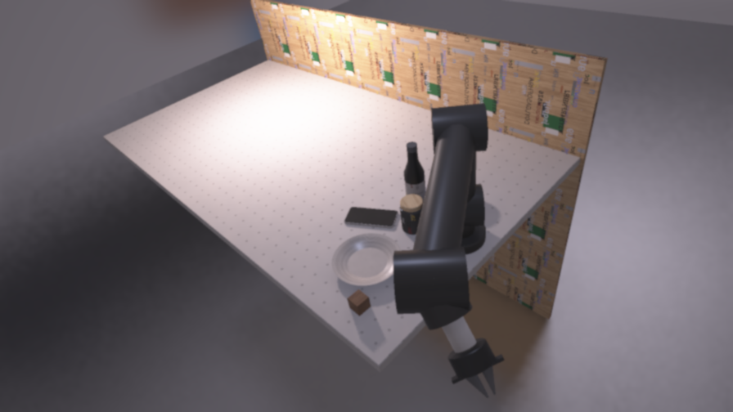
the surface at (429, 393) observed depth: 1.80 metres
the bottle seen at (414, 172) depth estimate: 1.23 metres
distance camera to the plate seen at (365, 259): 1.21 metres
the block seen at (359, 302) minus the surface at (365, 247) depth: -0.19 metres
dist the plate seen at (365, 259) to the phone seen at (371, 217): 0.17 metres
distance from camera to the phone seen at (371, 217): 1.33 metres
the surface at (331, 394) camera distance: 1.85 metres
